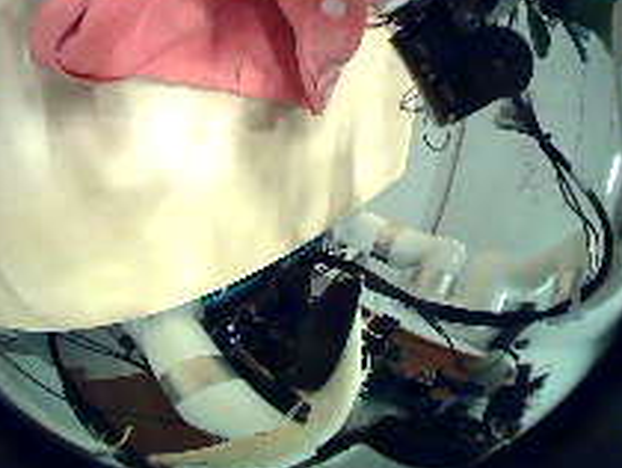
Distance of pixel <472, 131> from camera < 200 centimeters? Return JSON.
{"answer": true}

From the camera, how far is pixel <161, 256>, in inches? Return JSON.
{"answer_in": 9}

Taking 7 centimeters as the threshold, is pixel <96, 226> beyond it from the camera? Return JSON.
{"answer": true}

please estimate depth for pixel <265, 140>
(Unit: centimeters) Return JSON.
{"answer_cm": 25}

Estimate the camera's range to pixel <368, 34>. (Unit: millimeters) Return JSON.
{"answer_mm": 295}

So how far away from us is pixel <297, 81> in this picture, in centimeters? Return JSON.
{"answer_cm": 22}

